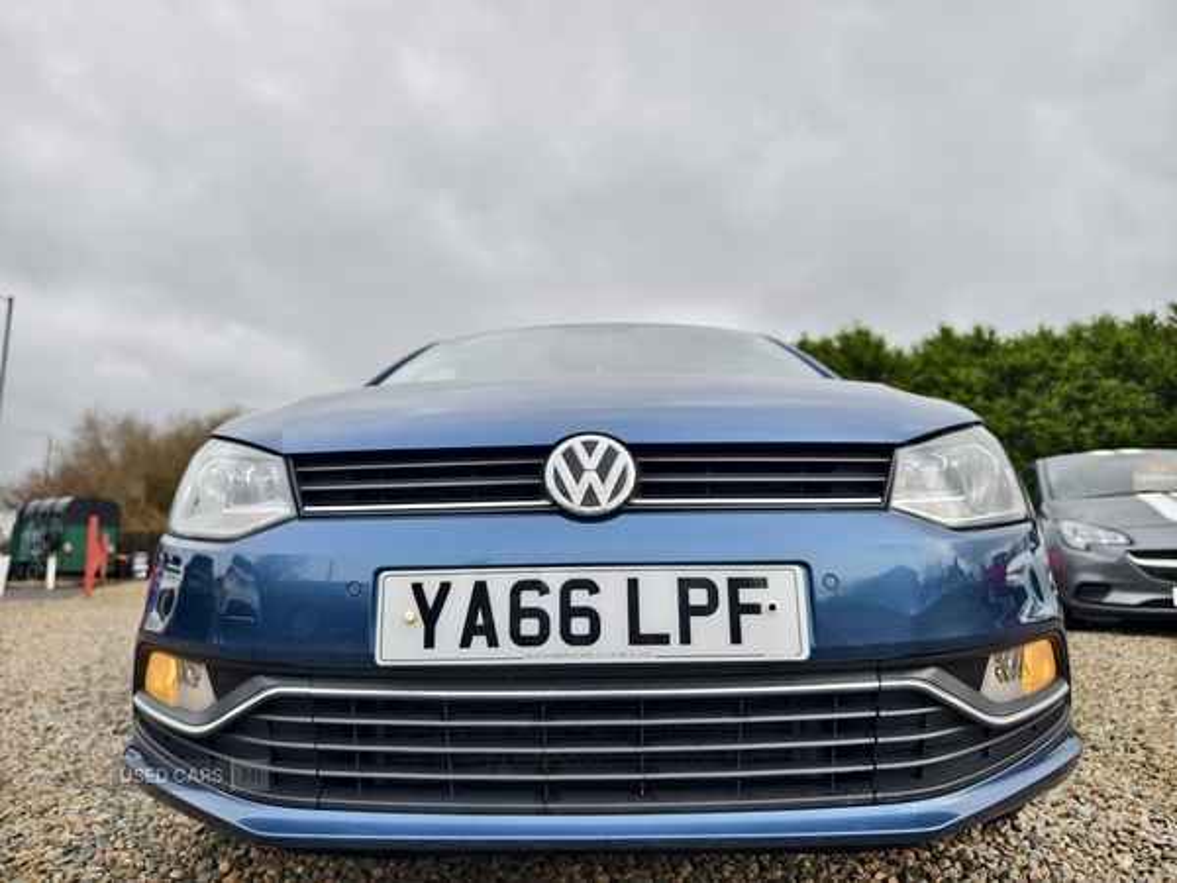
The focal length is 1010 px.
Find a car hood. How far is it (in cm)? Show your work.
Position in the image: (599, 411)
Endpoints: (216, 434), (970, 411)
Size in pixels = sqrt((970 - 216)^2 + (434 - 411)^2) = 754 px
Real size: about 119.0 cm
Depth = focal length * real size / size in pixels = 1010 * 119.0 / 754 = 159.4 cm
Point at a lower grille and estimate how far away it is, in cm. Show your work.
Position in the image: (599, 752)
Endpoints: (159, 752), (1062, 721)
Size in pixels = sqrt((1062 - 159)^2 + (752 - 721)^2) = 904 px
Real size: about 124.3 cm
Depth = focal length * real size / size in pixels = 1010 * 124.3 / 904 = 138.9 cm
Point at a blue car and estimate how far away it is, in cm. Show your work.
Position in the image: (603, 609)
Endpoints: (148, 617), (1058, 601)
Size in pixels = sqrt((1058 - 148)^2 + (617 - 601)^2) = 910 px
Real size: about 128.2 cm
Depth = focal length * real size / size in pixels = 1010 * 128.2 / 910 = 142.3 cm
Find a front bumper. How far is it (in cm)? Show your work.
Position in the image: (618, 827)
Endpoints: (155, 795), (1074, 764)
Size in pixels = sqrt((1074 - 155)^2 + (795 - 764)^2) = 920 px
Real size: about 122.6 cm
Depth = focal length * real size / size in pixels = 1010 * 122.6 / 920 = 134.6 cm
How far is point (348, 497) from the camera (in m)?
1.512
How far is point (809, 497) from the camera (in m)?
1.478
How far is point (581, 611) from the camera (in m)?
1.375
